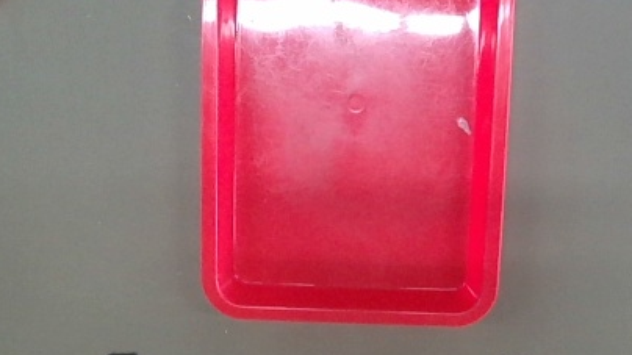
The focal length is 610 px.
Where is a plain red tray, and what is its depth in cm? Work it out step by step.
Location: (357, 58)
Endpoints: (204, 127), (505, 136)
Size in pixels = sqrt((505 - 204)^2 + (136 - 127)^2) = 301 px
Physical size ≈ 26.2 cm
Depth = focal length * physical size / size in pixels = 610 * 26.2 / 301 = 53.1 cm
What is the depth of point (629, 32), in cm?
54.3
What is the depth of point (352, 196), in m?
0.561
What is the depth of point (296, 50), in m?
0.547
